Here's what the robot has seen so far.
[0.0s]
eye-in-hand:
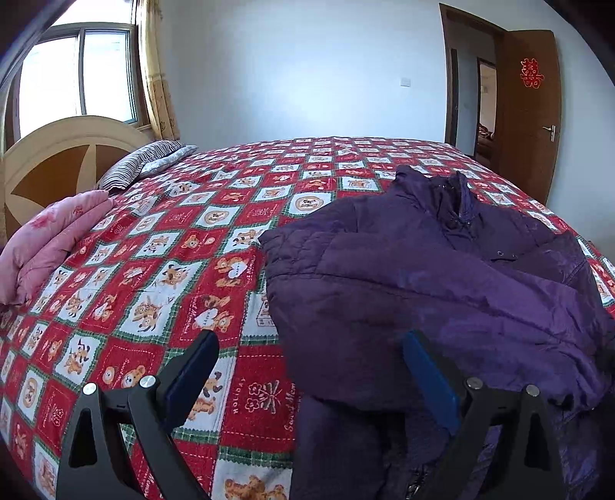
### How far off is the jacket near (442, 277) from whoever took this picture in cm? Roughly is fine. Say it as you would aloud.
fifteen centimetres

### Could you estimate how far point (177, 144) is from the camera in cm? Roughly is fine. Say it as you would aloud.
one hundred eighteen centimetres

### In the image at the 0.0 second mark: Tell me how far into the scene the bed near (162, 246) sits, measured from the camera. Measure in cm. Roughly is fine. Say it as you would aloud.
thirty-seven centimetres

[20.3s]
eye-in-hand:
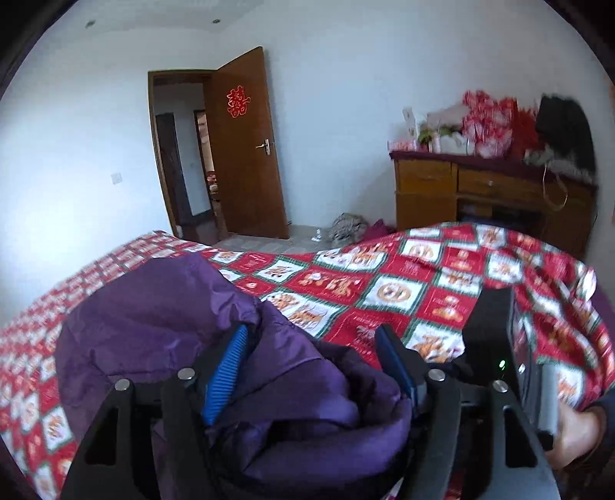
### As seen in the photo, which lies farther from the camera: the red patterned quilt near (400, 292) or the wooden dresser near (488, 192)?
the wooden dresser

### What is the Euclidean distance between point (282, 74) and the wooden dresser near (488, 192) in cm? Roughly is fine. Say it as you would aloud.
one hundred ninety-two centimetres

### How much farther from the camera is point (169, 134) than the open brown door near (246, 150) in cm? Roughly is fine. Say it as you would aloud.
eighty-eight centimetres

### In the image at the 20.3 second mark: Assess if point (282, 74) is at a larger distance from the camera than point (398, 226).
yep

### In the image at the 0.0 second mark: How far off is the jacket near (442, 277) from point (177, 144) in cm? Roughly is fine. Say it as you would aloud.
one hundred fifty-eight centimetres

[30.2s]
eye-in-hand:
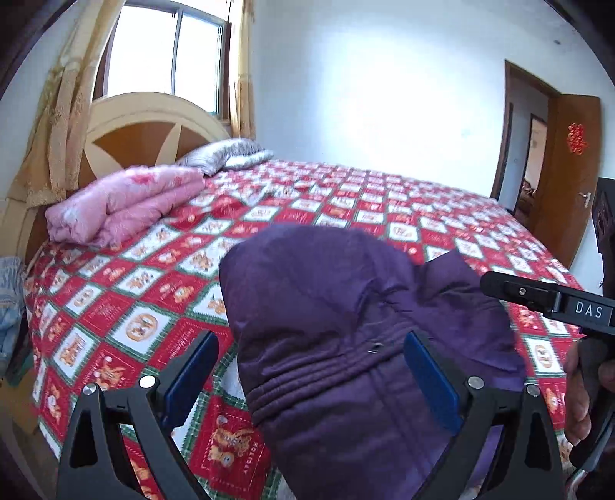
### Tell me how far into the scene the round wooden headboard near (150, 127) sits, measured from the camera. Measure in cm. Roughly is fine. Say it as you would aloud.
ninety centimetres

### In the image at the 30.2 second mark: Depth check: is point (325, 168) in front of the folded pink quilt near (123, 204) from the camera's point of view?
nope

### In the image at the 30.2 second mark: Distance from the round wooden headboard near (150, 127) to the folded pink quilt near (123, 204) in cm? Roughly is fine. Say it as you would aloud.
seventy-nine centimetres

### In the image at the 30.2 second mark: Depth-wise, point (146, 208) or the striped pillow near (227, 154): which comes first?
point (146, 208)

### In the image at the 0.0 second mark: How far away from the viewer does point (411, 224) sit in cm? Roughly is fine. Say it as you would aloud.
thirty centimetres

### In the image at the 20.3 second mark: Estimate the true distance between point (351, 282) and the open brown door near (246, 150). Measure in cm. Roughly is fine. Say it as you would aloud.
two hundred twenty centimetres

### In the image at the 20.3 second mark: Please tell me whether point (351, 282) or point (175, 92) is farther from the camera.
point (175, 92)

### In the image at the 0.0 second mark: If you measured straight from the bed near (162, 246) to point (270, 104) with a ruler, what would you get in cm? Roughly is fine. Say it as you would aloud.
one hundred ninety-five centimetres

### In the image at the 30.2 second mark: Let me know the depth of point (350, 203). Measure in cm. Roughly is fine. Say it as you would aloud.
seventy-six centimetres

